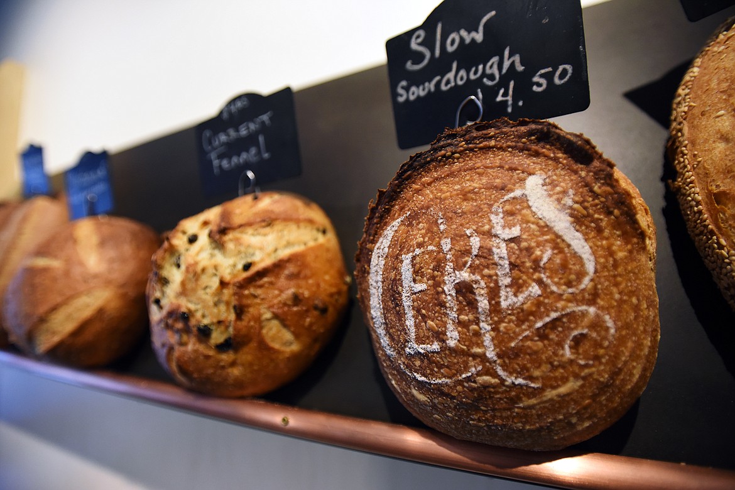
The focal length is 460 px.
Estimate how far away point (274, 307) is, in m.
0.42
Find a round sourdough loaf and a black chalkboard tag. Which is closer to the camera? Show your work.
Round sourdough loaf: at (511, 286), depth: about 29.3 cm
Black chalkboard tag: at (249, 142), depth: about 49.4 cm
Compare the depths: 29.3 < 49.4
Closer: round sourdough loaf
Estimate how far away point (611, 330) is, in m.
0.28
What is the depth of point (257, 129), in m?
0.49
